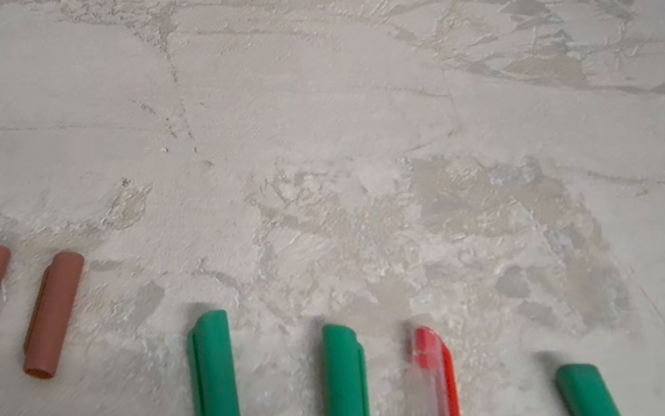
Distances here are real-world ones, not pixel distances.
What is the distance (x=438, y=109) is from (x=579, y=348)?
11.7 cm

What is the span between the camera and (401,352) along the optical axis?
0.194 m

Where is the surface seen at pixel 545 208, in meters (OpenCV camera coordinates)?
(0.085, 0.000, 0.250)

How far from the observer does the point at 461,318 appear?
8.22 inches

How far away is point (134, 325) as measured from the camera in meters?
0.172

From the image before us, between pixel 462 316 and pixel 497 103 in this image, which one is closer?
pixel 462 316

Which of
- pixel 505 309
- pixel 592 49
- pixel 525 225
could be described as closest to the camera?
pixel 505 309

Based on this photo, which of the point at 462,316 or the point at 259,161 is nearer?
the point at 462,316

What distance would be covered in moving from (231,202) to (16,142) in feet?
0.341

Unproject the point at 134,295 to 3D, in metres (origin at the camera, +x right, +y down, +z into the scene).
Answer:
(-0.074, 0.031, 0.179)

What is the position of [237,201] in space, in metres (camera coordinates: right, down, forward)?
(-0.042, -0.003, 0.215)

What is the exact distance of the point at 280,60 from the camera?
0.274m

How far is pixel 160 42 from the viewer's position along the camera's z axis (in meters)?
0.264

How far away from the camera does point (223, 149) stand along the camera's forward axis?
0.230 m

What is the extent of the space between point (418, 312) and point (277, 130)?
3.88 inches

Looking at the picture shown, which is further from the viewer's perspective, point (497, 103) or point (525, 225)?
point (497, 103)

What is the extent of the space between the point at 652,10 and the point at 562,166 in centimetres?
15.3

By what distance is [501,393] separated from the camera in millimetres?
195

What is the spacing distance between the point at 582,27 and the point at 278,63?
0.179 m

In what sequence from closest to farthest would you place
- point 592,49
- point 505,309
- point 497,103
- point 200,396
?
point 200,396 < point 505,309 < point 497,103 < point 592,49

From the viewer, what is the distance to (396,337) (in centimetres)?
19.7

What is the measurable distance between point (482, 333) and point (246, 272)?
0.288ft

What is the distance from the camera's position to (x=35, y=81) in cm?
22.9
